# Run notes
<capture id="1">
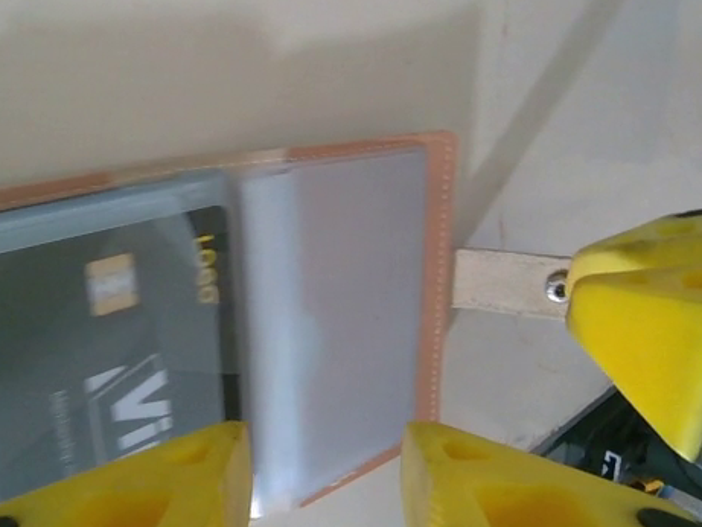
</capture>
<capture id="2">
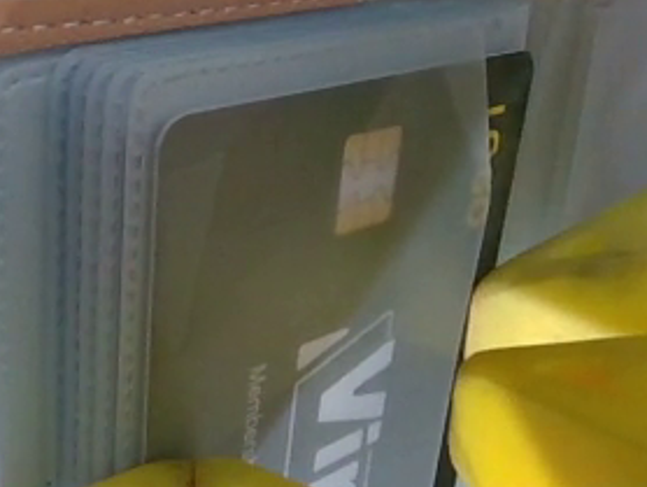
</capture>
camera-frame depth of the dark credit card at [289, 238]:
91 mm
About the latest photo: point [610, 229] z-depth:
124 mm
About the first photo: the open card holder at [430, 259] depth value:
187 mm
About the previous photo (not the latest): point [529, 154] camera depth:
235 mm
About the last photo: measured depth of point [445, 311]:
116 mm
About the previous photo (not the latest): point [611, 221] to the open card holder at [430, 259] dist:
161 mm
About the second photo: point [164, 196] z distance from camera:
78 mm
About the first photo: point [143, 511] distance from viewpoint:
72 mm
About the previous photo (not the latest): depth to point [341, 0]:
151 mm
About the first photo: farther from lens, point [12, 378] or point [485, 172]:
Point [485, 172]
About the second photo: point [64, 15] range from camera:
76 mm
